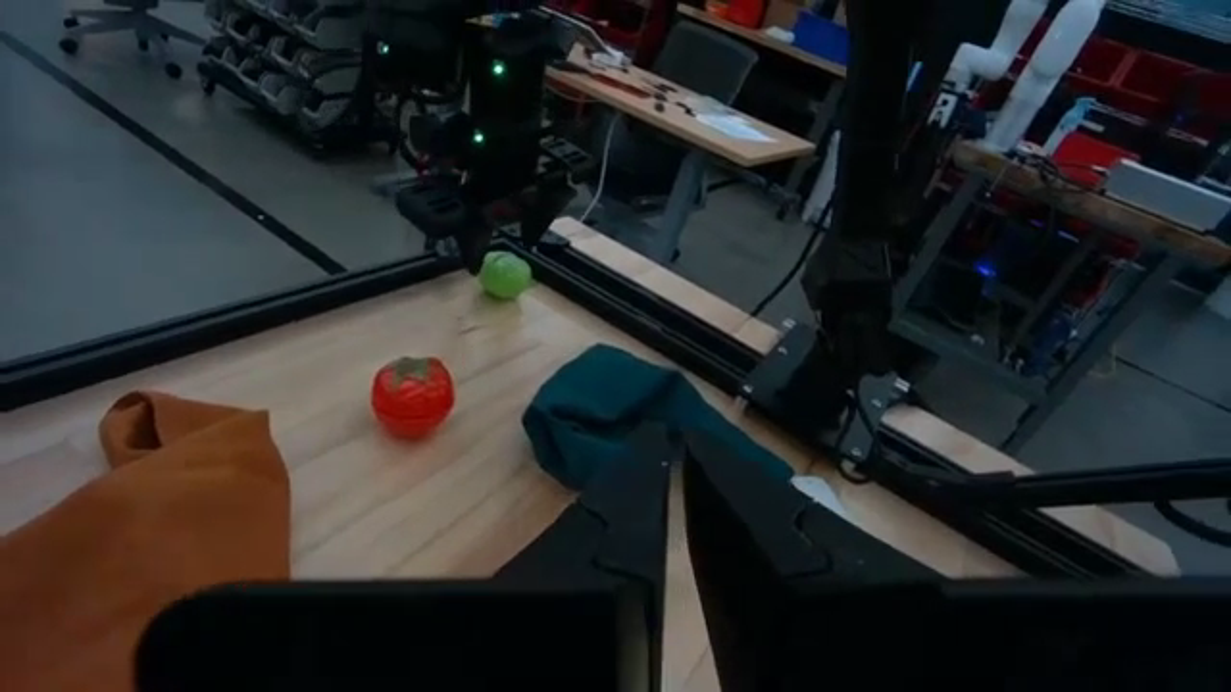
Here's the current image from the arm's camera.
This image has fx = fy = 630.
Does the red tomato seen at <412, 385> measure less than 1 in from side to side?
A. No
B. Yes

A. No

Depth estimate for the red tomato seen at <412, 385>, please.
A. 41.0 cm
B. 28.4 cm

A. 41.0 cm

